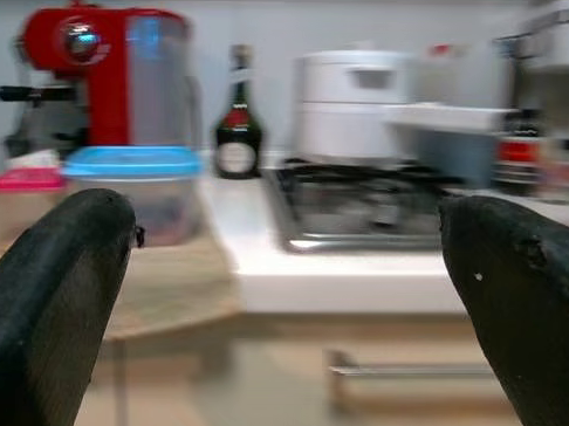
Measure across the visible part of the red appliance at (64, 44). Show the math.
Physical size ≈ 18.1 cm
Endpoints: (26, 25), (134, 79)
Apparent size = √((134 − 26)² + (79 − 25)²) = 121 px
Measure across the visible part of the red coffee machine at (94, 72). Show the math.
Physical size ≈ 24.3 cm
Endpoints: (30, 63), (185, 85)
Apparent size = √((185 − 30)² + (85 − 63)²) = 157 px
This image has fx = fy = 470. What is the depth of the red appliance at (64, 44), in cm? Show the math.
Depth = focal length × physical size / apparent size = 470 × 18.1 / 121 = 70.3 cm
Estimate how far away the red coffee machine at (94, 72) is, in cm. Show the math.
Depth = focal length × physical size / apparent size = 470 × 24.3 / 157 = 72.7 cm
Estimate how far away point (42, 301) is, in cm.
6.0
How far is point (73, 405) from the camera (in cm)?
7.3
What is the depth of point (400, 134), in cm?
72.9
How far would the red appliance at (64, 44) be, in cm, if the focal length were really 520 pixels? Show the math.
Depth = focal length × physical size / apparent size = 520 × 18.1 / 121 = 77.8 cm
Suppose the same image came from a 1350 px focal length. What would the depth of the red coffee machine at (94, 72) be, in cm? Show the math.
Depth = focal length × physical size / apparent size = 1350 × 24.3 / 157 = 208.9 cm
